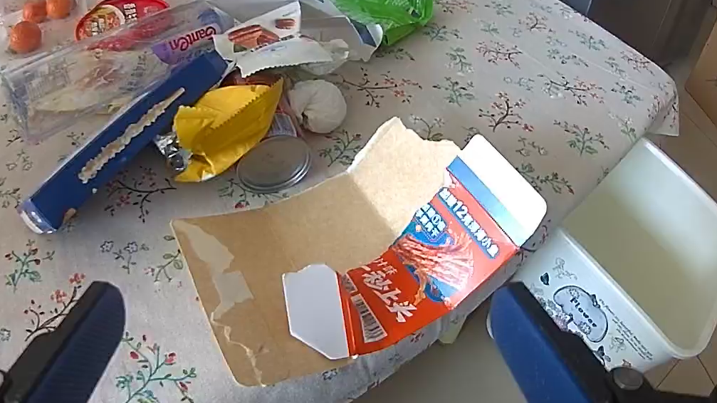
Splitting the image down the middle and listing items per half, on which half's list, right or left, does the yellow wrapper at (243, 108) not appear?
right
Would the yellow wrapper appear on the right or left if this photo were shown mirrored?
right
